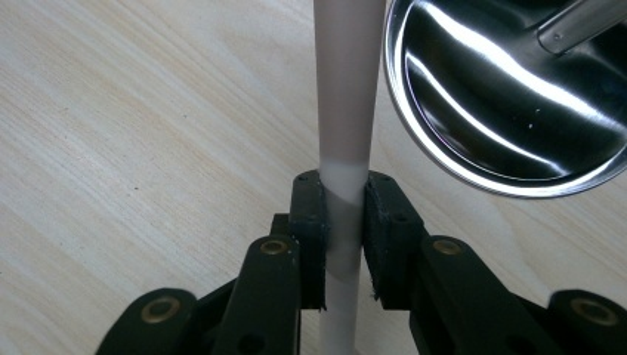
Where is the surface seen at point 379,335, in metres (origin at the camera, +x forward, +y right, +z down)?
(0.154, 0.032, 0.076)

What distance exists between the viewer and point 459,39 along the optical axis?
0.16 m

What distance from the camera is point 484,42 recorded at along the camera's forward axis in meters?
0.16

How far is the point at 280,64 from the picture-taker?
0.529 feet

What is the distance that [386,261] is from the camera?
77 millimetres

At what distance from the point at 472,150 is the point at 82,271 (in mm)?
199

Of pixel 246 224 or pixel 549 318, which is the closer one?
pixel 549 318

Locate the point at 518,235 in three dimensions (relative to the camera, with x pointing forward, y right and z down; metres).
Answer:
(0.158, 0.102, 0.029)

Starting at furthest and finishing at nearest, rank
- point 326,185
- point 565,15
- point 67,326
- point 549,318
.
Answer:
point 67,326
point 565,15
point 326,185
point 549,318

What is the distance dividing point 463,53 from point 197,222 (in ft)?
0.51

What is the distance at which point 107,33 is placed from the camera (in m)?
0.16

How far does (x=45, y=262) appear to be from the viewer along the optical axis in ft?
0.51

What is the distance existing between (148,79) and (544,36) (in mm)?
185

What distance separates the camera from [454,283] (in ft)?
0.20

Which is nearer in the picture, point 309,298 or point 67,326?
point 309,298

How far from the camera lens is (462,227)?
15.8 centimetres

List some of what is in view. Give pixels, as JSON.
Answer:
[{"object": "pale handle", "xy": [340, 111]}]

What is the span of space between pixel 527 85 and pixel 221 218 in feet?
0.54
